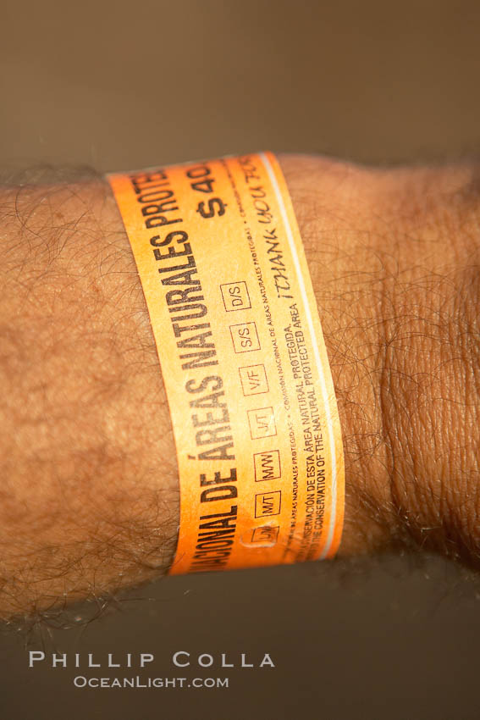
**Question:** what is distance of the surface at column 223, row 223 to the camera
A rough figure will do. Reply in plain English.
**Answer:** The camera sees the surface at column 223, row 223 at a depth of 7 inches.

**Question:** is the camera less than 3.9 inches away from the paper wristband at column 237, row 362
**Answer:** No

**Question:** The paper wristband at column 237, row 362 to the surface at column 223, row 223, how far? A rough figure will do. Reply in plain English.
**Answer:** The straight-line distance between the paper wristband at column 237, row 362 and the surface at column 223, row 223 is 1 inch.

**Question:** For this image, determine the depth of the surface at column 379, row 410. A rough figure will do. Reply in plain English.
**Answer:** Along the camera's viewing axis, the surface at column 379, row 410 is 7 inches out.

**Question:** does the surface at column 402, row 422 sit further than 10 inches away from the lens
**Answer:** No

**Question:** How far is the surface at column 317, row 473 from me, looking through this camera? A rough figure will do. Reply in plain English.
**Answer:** From where the picture was taken, the surface at column 317, row 473 is about 6 inches away.

